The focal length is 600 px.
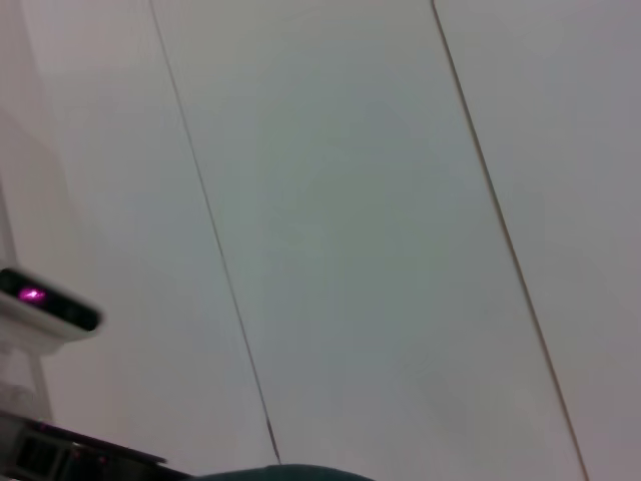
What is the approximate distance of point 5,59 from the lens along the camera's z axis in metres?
1.12

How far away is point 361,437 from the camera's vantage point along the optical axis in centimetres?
59.8

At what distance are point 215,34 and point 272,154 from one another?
15.6 centimetres

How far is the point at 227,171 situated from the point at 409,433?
349 millimetres

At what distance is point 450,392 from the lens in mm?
514

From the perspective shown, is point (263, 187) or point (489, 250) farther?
point (263, 187)

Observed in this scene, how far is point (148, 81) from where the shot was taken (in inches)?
30.93

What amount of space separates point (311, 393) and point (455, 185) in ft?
0.94

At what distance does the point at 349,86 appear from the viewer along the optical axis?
1.791 ft

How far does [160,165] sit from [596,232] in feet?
1.84

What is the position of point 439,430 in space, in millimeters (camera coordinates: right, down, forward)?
(97, 163, 530)

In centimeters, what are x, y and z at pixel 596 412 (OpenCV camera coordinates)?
(18.9, 11.9, 43.0)

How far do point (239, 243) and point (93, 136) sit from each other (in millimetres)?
360

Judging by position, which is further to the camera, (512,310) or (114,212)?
(114,212)

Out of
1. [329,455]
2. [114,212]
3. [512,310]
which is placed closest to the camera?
[512,310]

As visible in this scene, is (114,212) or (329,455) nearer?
(329,455)

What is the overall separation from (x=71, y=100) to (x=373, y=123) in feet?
2.00

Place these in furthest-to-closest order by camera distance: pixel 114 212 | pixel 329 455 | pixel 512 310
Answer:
1. pixel 114 212
2. pixel 329 455
3. pixel 512 310

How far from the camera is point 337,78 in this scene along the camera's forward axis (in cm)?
55.4

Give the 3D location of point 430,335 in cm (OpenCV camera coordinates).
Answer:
(8.8, 8.0, 52.0)

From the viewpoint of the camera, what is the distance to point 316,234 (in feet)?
1.98

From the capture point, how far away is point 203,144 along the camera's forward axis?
2.373 ft

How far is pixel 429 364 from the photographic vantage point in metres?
0.53
